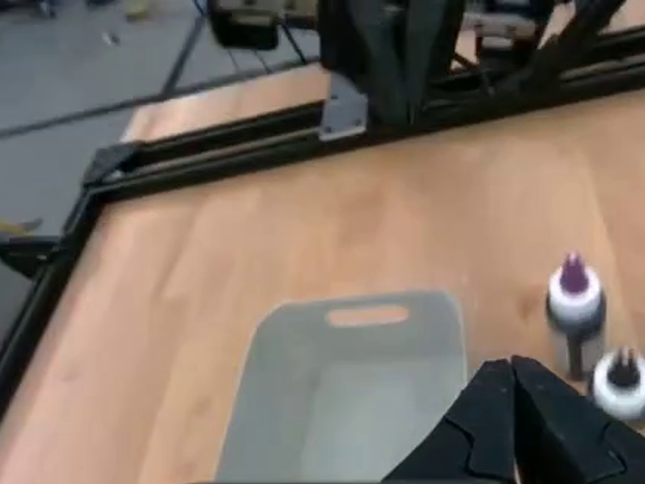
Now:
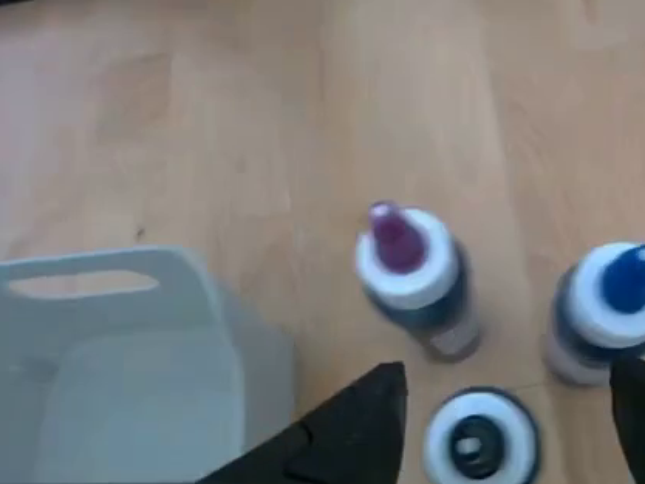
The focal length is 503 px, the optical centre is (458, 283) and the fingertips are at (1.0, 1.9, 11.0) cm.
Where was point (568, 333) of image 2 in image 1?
out of view
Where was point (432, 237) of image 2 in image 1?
[590, 274]
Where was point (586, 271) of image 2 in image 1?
out of view
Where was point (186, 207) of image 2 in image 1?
[400, 281]
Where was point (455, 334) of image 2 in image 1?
[594, 350]
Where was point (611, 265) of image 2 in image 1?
out of view
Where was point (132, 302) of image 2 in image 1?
[390, 330]
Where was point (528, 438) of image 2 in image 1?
out of view
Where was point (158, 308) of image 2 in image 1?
[406, 337]
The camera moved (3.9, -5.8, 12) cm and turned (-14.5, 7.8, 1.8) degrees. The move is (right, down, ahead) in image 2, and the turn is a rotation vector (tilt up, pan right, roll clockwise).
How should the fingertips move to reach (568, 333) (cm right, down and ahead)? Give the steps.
In image 1: out of view, so can't triangulate
Depth by eye ~ 15.1 cm
Right of the camera = (x - centre x) * depth / focal length = (568 - 458) * 15.1 / 503 = 3.3 cm
Down from the camera = (y - centre y) * depth / focal length = (333 - 283) * 15.1 / 503 = 1.5 cm
From the fingertips = (right, down, depth) - fingertips = (3.3, 1.5, 15.1) - (1.0, 1.9, 11.0) = (2.3, -0.4, 4.1) cm
Between the fingers? no
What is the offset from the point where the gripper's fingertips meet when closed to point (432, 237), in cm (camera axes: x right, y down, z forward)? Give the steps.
In image 1: (590, 274)
Lens distortion: small
Without the rotation = (590, 274) rotated by (14.5, -7.8, -1.8) degrees = (520, 142)
Disparity in y = 142 - 237 = -95 px
Pixels from centre = 142 - 283 = -141 px
Depth = (focal length * move down - pixels from centre * move ahead) / disparity = (503 * (-5.8) - (-141) * 12) / (-95) = (-2917.4 - (-1692)) / (-95) = -1225.4 / (-95) = 12.9 cm
Right of the camera = (x - centre x) * depth / focal length = (432 - 458) * 12.9 / 503 = -0.7 cm
Down from the camera = (y - centre y) * depth / focal length = (237 - 283) * 12.9 / 503 = -1.2 cm
From the fingertips = (right, down, depth) - fingertips = (-0.7, -1.2, 12.9) - (1.0, 1.9, 11.0) = (-1.7, -3.1, 1.9) cm
Between the fingers? no
